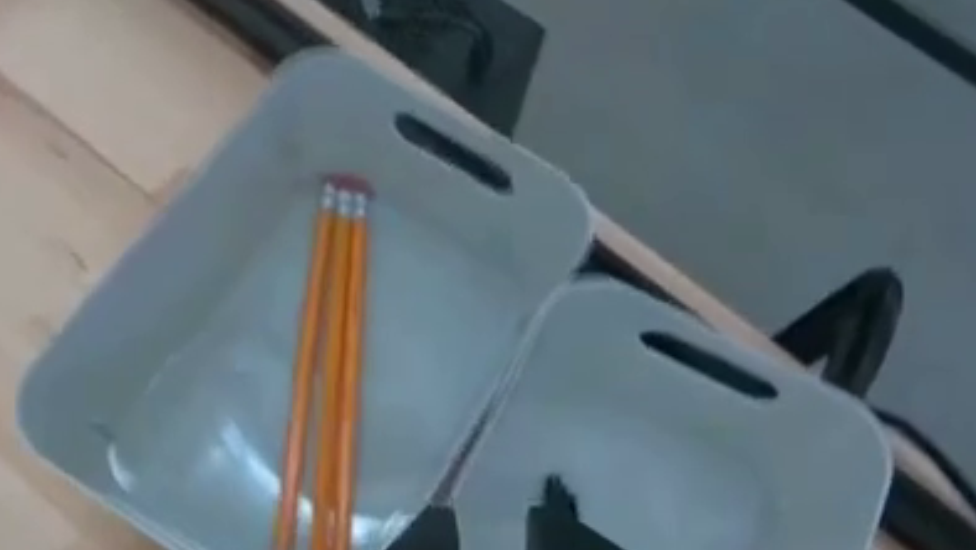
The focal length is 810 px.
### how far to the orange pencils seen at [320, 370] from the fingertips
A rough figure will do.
0.25 m.

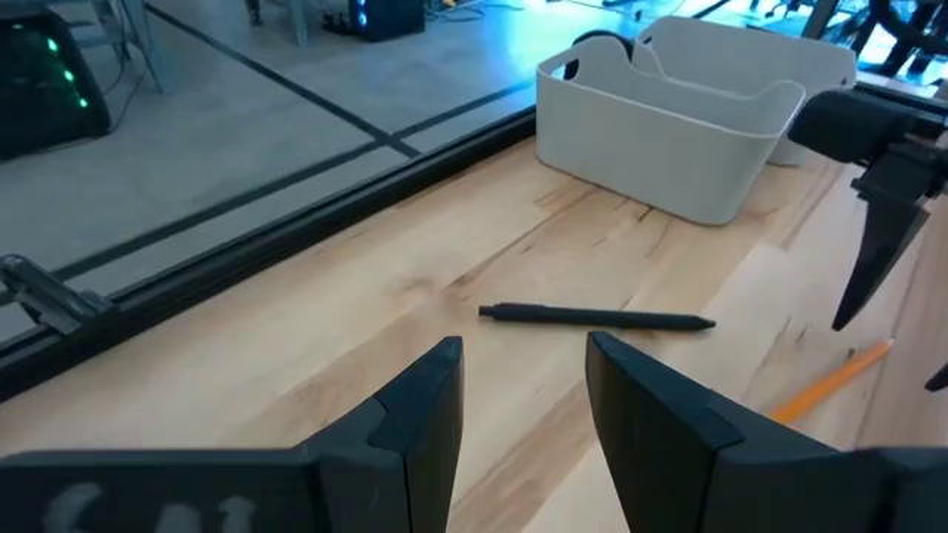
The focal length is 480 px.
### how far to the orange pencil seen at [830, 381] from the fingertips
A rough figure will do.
0.25 m.

